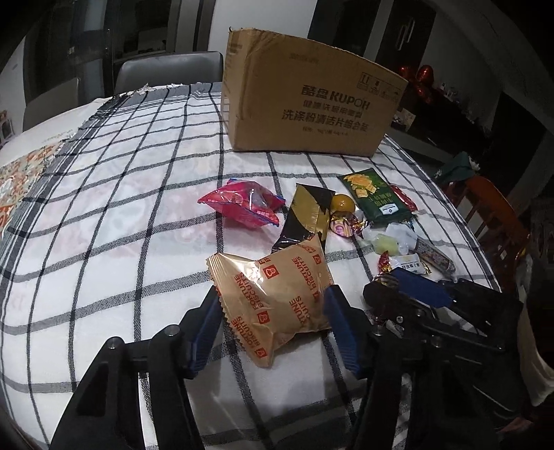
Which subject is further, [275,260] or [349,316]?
[275,260]

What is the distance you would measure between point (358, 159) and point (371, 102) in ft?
0.32

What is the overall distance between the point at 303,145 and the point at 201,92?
35.8 centimetres

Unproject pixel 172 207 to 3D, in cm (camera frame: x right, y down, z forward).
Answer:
(-9.1, -2.5, 17.2)

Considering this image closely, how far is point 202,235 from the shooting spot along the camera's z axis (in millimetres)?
161

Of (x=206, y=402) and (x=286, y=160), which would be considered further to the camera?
(x=286, y=160)

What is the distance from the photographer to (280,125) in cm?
22.7

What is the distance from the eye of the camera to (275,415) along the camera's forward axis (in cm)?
8.9

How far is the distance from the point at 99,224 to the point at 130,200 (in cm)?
3.9

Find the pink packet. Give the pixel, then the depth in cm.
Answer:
(242, 204), 14.3 cm

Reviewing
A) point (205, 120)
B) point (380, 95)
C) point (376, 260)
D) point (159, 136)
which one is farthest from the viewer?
point (205, 120)

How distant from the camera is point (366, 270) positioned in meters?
0.17

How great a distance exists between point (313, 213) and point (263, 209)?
0.05 m

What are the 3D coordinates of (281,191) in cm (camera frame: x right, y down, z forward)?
(0.7, -4.5, 21.2)

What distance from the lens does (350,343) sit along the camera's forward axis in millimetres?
70

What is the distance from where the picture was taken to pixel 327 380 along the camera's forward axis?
108mm

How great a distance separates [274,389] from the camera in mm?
101

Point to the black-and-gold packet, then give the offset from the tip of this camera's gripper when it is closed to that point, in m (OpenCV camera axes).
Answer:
[308, 216], offset (0.029, -0.050, 0.045)

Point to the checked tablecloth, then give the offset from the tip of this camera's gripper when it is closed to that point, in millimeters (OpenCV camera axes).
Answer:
(114, 215), offset (-146, -53, 24)

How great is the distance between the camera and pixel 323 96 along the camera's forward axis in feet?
0.68
